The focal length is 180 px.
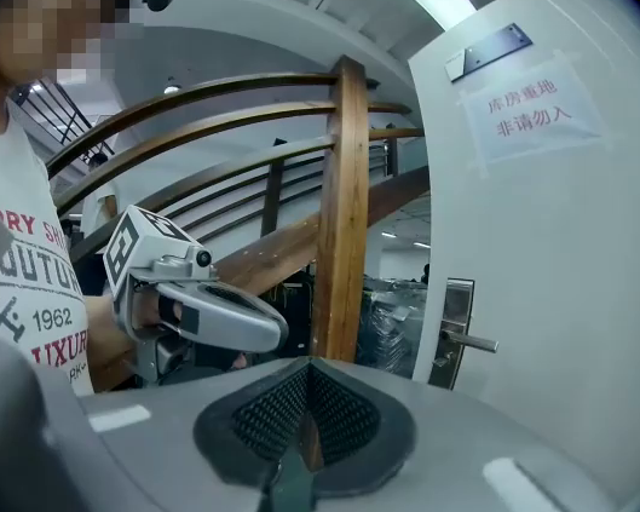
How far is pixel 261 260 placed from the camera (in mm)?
722

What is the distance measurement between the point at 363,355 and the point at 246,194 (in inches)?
79.12

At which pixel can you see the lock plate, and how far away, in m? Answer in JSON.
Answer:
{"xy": [454, 347], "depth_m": 0.366}

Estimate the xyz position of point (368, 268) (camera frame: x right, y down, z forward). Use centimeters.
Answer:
(79.9, 19.5, 296.3)

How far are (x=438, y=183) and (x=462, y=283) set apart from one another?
0.958 ft

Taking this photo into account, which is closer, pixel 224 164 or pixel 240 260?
pixel 224 164

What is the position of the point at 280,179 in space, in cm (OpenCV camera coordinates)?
(-47.8, -92.7, 212.0)

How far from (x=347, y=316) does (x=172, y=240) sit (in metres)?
0.69

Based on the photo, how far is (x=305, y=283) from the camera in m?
1.27

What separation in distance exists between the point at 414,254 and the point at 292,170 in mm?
2680

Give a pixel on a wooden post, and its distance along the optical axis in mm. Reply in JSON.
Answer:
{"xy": [342, 216], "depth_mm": 726}

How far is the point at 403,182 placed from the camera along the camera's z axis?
3.837 ft

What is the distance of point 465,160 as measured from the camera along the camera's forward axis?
39.1 centimetres

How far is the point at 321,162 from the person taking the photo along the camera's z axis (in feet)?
7.90

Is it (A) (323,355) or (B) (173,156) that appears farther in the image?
(B) (173,156)

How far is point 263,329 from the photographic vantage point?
11.6cm

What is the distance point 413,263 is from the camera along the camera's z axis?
3337mm

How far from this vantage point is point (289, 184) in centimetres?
219.7

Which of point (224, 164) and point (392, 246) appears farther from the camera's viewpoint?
point (392, 246)
